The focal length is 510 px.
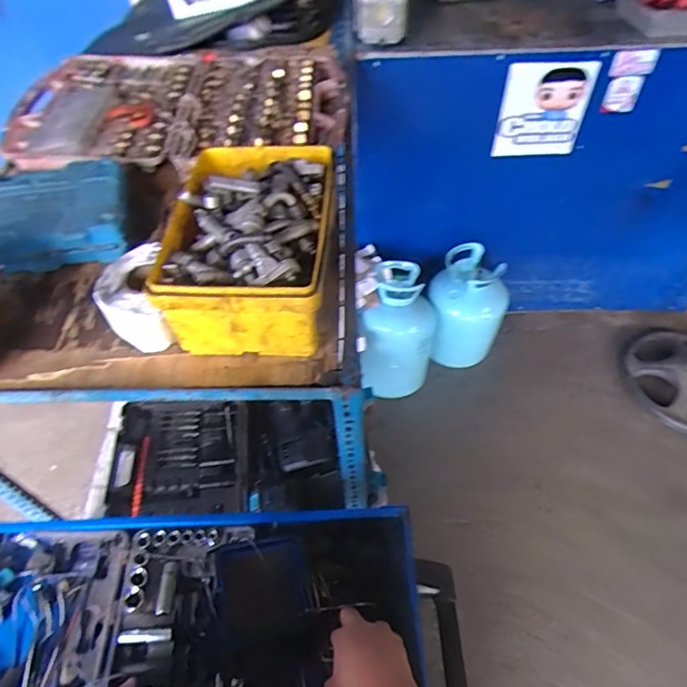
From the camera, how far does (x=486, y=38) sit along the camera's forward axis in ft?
4.015

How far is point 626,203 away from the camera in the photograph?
57.70 inches

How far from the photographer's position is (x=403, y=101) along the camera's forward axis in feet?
4.139

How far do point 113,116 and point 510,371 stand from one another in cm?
132.8

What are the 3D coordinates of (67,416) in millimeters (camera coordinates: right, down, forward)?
(-871, 230, 1603)

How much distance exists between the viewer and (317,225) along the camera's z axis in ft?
2.078

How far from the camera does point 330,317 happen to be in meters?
0.689

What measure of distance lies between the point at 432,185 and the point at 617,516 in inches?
41.80

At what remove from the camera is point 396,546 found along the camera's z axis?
670 millimetres

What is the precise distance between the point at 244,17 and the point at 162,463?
1.039 meters

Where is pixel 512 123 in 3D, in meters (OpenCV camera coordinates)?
(0.438, -0.571, 1.322)

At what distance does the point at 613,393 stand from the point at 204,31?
5.145 feet

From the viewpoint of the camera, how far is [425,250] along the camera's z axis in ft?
5.337

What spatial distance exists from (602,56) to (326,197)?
3.114 feet

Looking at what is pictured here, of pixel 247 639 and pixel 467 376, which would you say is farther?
pixel 467 376

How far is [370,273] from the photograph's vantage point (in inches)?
59.92

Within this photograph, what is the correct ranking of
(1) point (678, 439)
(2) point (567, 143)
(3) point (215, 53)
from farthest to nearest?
(1) point (678, 439) > (2) point (567, 143) > (3) point (215, 53)

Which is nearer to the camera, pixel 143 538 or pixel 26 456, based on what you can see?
pixel 143 538

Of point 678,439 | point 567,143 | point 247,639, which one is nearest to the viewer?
point 247,639

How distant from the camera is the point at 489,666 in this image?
46.35 inches

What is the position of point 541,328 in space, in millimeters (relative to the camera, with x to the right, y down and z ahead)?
(701, -52, 1803)

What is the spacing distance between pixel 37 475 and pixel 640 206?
6.339 feet

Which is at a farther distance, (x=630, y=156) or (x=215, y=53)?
(x=630, y=156)
